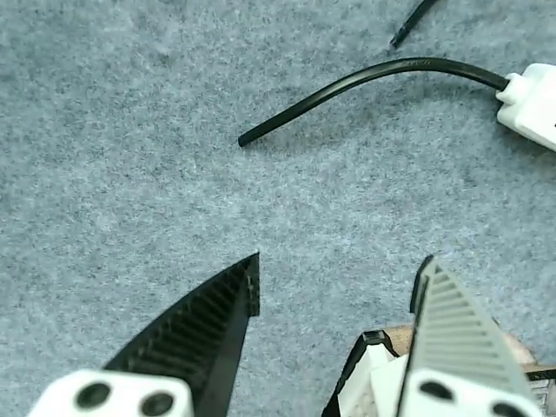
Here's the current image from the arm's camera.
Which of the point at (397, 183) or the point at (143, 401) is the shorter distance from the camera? The point at (143, 401).
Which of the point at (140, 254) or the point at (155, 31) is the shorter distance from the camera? The point at (155, 31).
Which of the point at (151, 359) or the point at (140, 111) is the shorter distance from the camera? The point at (151, 359).
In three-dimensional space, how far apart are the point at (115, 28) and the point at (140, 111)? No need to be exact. 34 mm.
